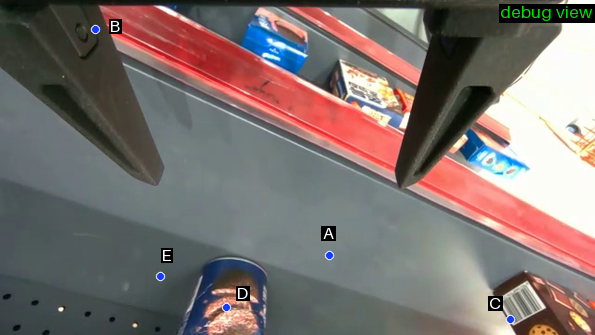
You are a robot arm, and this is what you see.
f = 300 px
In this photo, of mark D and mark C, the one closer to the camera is mark D.
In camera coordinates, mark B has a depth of 3.3 inches.
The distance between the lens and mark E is 11.4 inches.
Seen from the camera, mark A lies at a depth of 10.8 inches.
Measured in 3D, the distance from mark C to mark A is 7.3 inches.
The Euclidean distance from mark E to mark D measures 3.5 inches.
